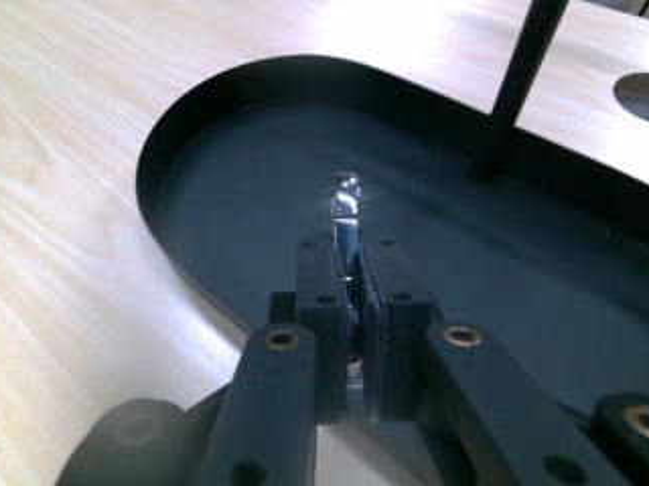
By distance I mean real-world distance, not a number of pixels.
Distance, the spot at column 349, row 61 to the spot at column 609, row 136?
6 inches

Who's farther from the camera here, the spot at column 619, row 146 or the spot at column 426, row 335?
The spot at column 619, row 146

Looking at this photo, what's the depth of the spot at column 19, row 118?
11 inches

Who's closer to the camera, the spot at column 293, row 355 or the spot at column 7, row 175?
The spot at column 293, row 355

